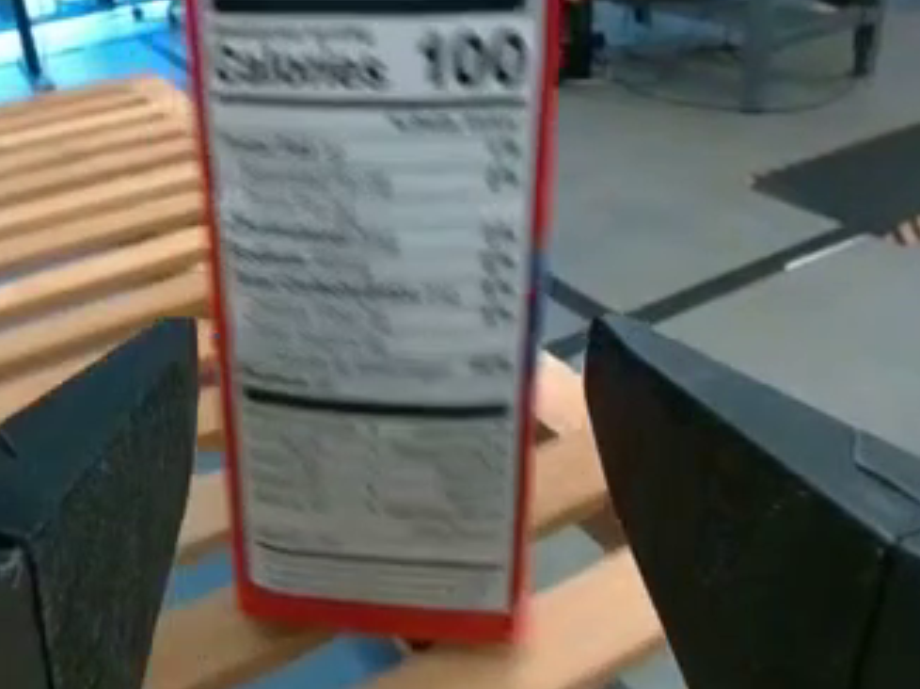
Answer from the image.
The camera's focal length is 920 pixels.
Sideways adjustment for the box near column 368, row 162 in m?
0.006 to the left
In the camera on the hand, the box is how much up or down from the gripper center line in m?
0.025 up
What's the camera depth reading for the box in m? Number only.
0.101
